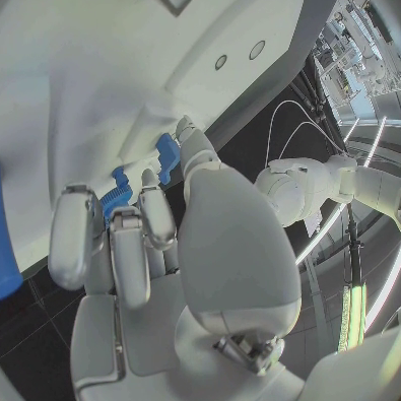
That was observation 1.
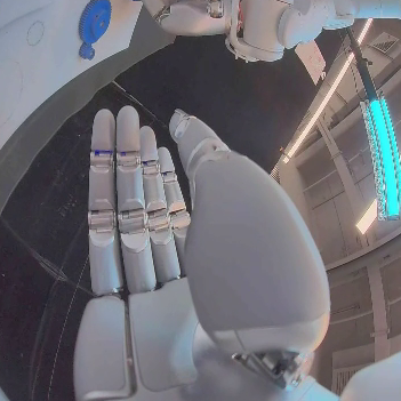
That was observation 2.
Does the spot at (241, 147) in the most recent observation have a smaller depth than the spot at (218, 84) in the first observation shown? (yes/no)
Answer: No
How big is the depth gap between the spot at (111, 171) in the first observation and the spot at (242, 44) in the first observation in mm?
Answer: 45
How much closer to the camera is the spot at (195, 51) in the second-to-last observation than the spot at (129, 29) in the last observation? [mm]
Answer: 168
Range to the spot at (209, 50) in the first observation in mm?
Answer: 67
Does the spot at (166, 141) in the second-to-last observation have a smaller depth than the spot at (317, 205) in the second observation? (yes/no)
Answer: Yes
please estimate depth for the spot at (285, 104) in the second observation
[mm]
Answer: 980
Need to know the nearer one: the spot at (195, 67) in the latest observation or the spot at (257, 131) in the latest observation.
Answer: spot at (195, 67) in the latest observation
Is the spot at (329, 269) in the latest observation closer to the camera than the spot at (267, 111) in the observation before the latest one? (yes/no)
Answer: No
